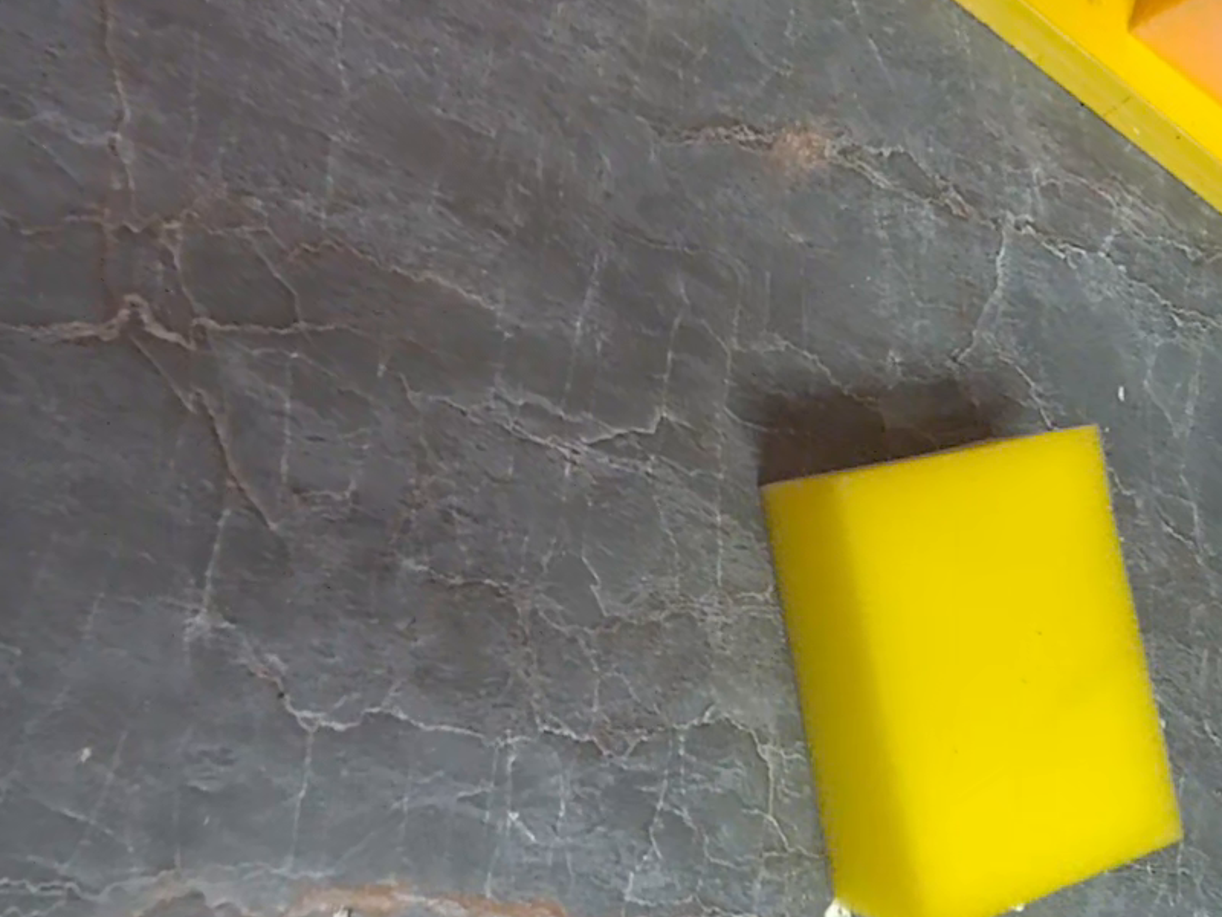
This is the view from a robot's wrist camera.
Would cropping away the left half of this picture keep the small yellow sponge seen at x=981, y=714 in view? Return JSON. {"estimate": "yes"}
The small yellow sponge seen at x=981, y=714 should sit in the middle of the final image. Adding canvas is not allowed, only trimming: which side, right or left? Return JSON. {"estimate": "left"}
